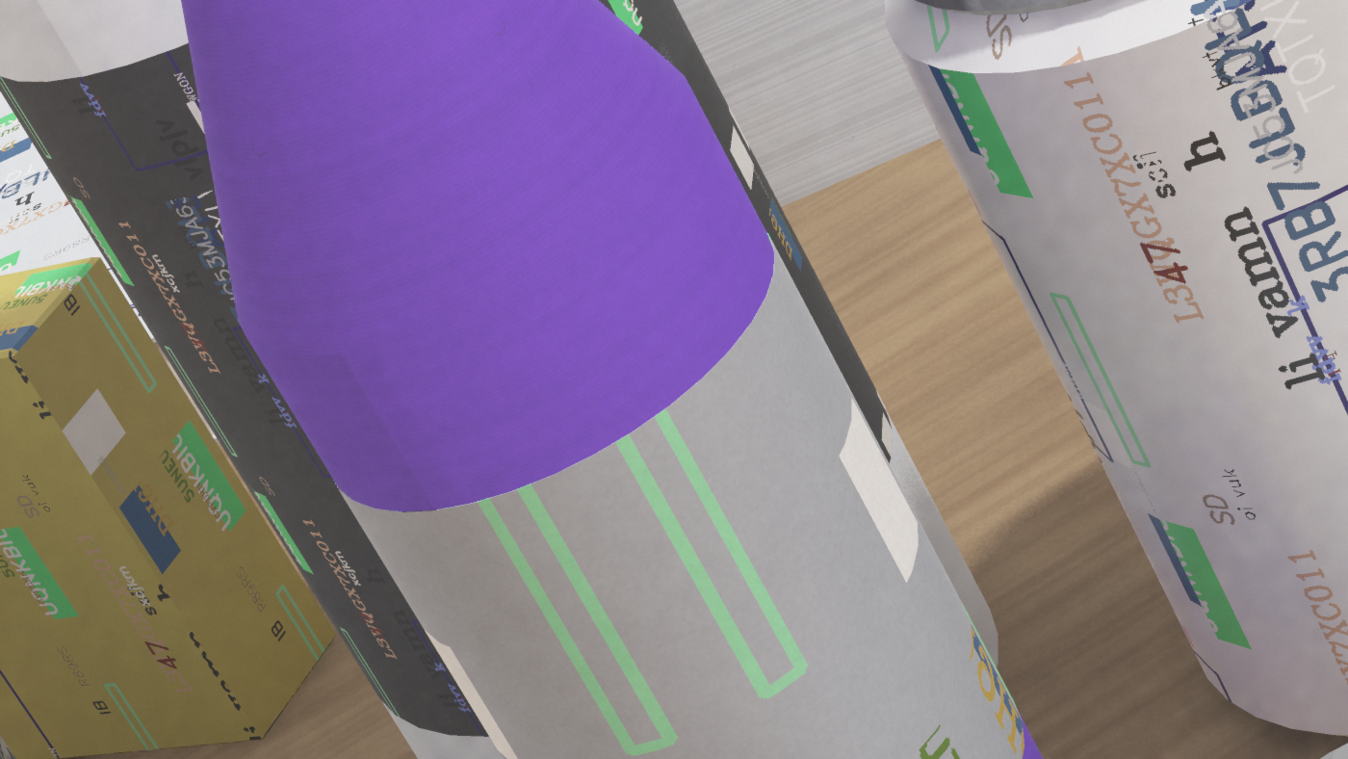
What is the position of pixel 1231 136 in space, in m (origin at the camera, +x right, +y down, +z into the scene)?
(0.067, -0.029, 0.446)

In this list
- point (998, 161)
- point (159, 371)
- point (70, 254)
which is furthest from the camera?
point (70, 254)

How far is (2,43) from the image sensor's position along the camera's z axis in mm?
486

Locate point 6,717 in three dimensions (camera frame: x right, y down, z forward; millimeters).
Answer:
(-122, 61, 671)

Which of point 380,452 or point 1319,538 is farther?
point 1319,538

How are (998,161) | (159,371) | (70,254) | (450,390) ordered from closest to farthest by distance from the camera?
(450,390)
(998,161)
(159,371)
(70,254)

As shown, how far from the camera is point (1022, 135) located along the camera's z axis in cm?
45.8

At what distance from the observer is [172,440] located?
0.64 metres

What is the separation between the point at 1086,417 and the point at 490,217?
0.12 metres

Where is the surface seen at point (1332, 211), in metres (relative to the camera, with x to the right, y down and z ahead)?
(0.080, -0.021, 0.451)

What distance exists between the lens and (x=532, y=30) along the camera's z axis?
0.41 m

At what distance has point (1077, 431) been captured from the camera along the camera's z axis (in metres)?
0.61

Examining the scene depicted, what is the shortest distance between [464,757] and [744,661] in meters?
0.11

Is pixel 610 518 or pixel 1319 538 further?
pixel 1319 538

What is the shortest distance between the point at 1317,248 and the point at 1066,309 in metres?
0.04

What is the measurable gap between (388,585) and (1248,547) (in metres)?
0.12

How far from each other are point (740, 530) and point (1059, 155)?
0.220 ft

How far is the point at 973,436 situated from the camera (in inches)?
24.40

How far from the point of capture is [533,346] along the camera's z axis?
410 mm

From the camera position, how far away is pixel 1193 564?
0.49 metres

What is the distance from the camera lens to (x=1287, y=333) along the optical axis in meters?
0.46

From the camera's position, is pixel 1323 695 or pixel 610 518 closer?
pixel 610 518

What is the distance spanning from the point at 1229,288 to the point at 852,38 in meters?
0.26
